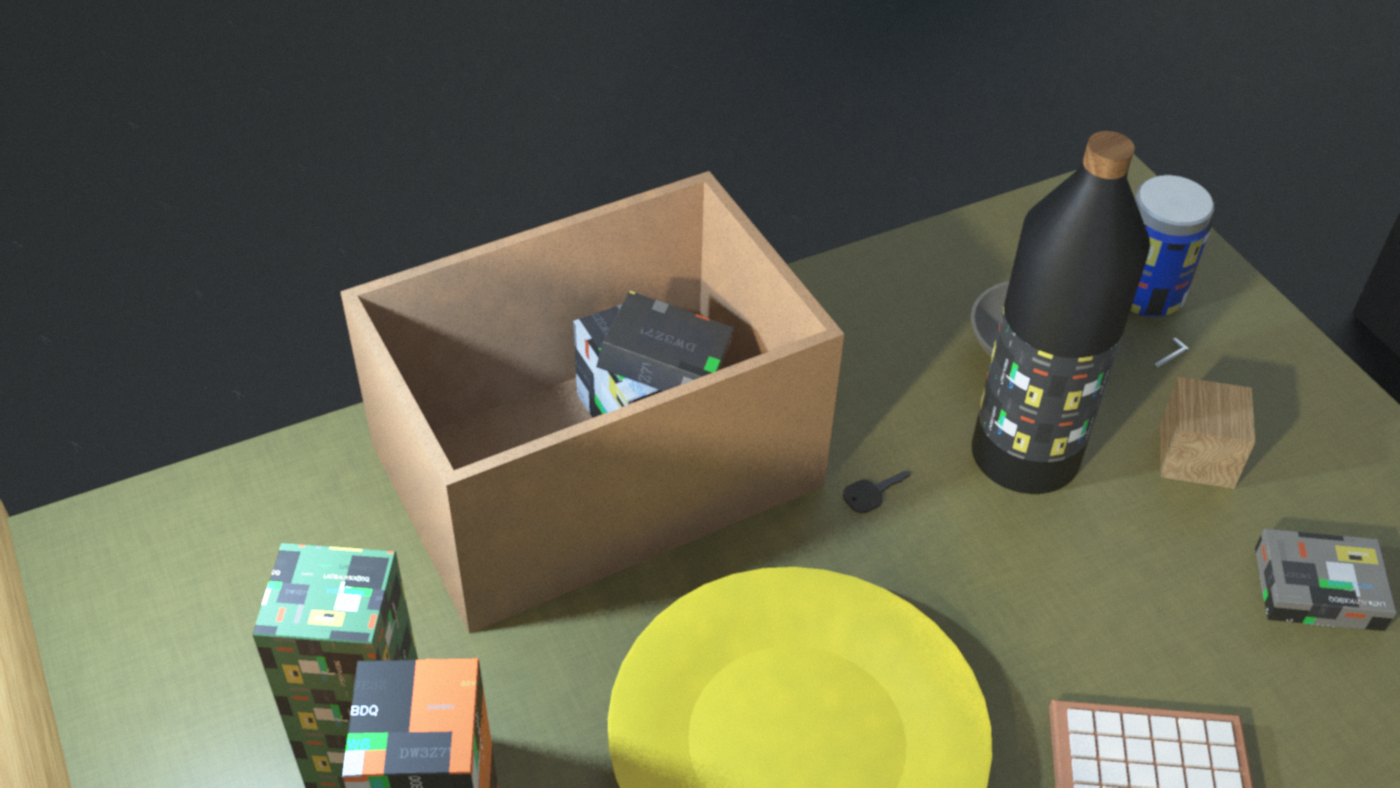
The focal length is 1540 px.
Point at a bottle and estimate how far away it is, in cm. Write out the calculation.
Pixel: (1062, 323)
Edge pixels: (1006, 297), (1125, 326)
Apparent size = sqrt((1125 - 1006)^2 + (326 - 297)^2) = 122 px
Real size: about 8.5 cm
Distance from the camera = focal length * real size / apparent size = 1540 * 8.5 / 122 = 107.3 cm
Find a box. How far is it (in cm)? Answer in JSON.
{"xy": [662, 344], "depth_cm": 114.5}
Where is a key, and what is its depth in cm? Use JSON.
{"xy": [869, 493], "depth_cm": 119.9}
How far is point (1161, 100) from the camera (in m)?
2.681
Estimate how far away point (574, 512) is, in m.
1.070
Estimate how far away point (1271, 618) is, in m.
1.129
